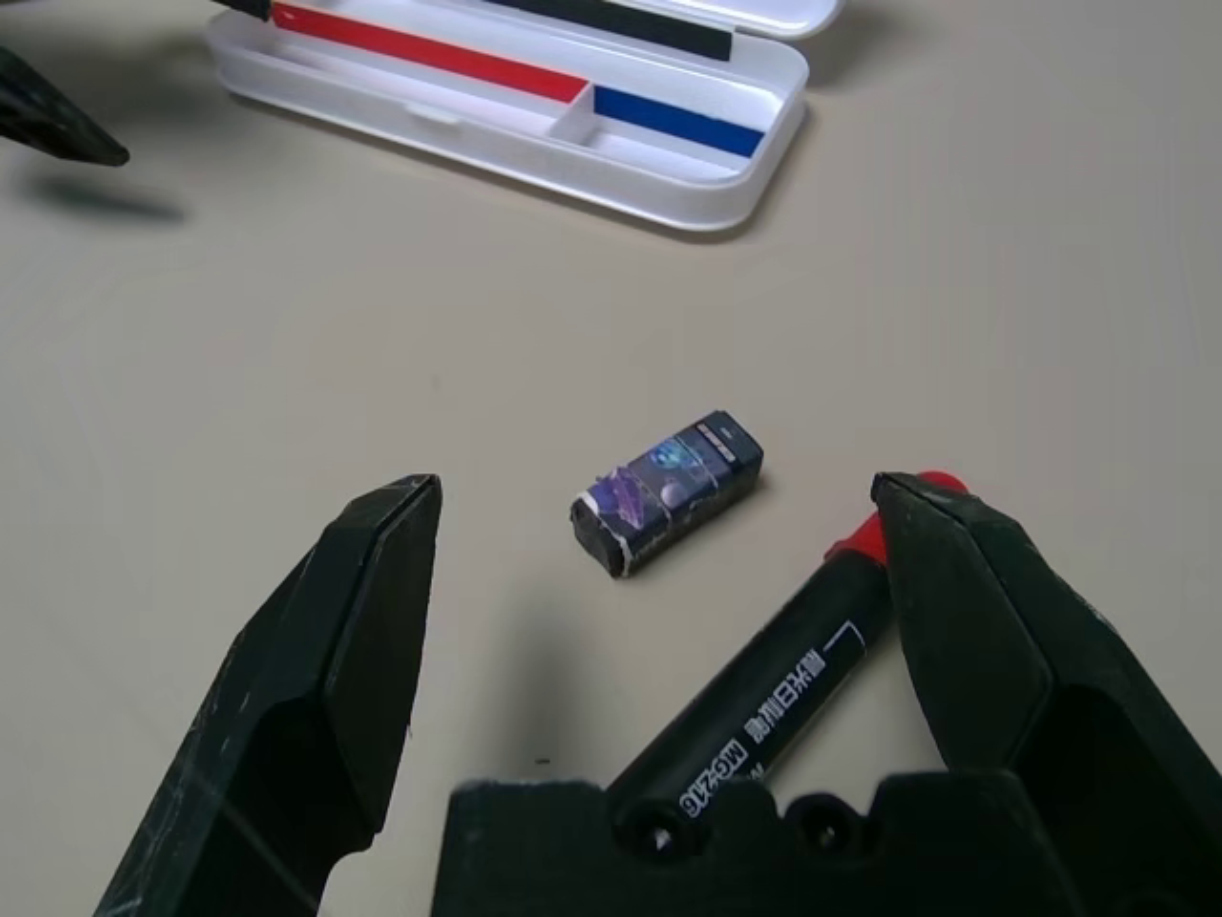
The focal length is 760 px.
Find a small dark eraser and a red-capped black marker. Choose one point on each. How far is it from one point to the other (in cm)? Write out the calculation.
Small dark eraser: pixel (673, 488), depth: about 16.2 cm
Red-capped black marker: pixel (739, 725), depth: about 13.6 cm
Gap across the image: about 4.3 cm
Depth gap = 16.2 - 13.6 = 2.6 cm
Distance = sqrt(gap across the image^2 + depth gap^2) = sqrt(4.3^2 + 2.6^2) = 5.0 cm
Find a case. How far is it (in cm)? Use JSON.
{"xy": [659, 115], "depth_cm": 26.3}
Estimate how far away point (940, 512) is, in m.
0.101
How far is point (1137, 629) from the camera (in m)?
0.159
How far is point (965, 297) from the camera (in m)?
0.213
